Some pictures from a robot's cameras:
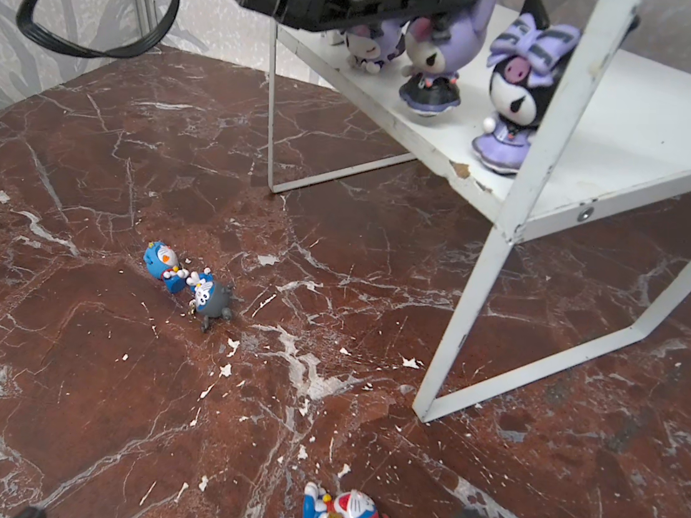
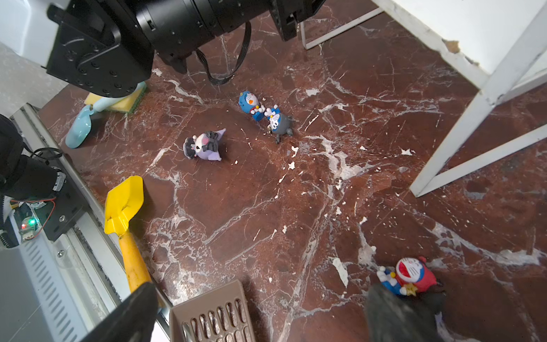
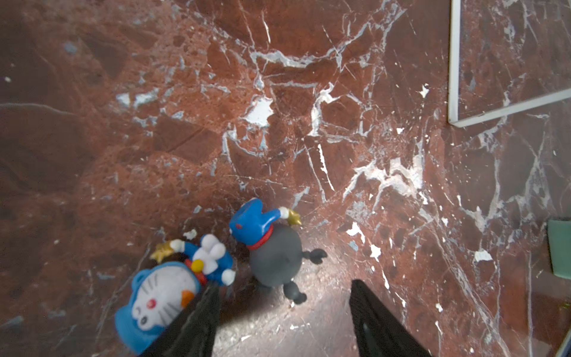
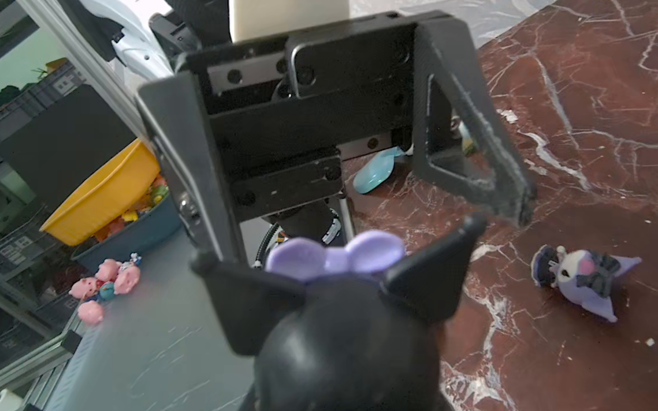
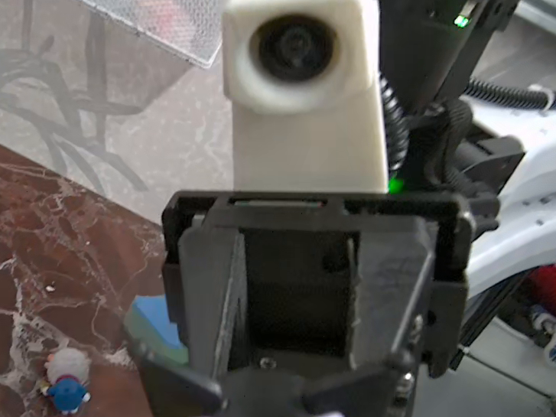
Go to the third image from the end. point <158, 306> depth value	8 cm
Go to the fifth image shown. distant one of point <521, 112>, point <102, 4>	point <102, 4>
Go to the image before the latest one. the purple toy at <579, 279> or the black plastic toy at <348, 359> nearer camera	the black plastic toy
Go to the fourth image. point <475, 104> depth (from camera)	13 cm
